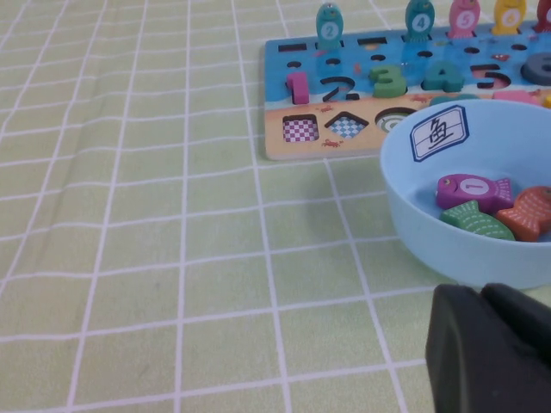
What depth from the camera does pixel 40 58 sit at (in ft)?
1.65

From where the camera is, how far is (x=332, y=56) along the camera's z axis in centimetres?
45.1

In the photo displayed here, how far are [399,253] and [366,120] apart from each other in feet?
0.41

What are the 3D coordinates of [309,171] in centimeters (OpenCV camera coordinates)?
(2.1, -2.7, 34.2)

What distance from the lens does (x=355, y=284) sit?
270 mm

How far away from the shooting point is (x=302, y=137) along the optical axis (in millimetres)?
368

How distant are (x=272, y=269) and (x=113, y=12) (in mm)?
423

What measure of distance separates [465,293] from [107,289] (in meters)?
0.22

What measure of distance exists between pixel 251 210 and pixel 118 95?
193 millimetres

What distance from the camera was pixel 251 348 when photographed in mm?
246

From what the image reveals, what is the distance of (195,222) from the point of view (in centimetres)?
31.3

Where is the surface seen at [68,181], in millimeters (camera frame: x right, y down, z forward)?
(-140, -21, 354)

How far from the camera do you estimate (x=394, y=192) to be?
0.828ft

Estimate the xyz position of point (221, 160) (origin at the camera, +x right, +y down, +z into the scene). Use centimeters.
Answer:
(-3.8, -3.6, 35.9)

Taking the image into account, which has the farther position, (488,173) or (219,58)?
(219,58)

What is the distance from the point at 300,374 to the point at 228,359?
0.03 m

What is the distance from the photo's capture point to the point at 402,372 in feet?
0.76

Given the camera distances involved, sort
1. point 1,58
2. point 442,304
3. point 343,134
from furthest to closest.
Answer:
point 1,58, point 343,134, point 442,304

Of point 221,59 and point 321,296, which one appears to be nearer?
point 321,296

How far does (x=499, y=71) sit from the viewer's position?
407 millimetres

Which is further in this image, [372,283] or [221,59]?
[221,59]

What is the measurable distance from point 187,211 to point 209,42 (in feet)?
0.79

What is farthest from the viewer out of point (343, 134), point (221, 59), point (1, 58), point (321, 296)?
point (1, 58)
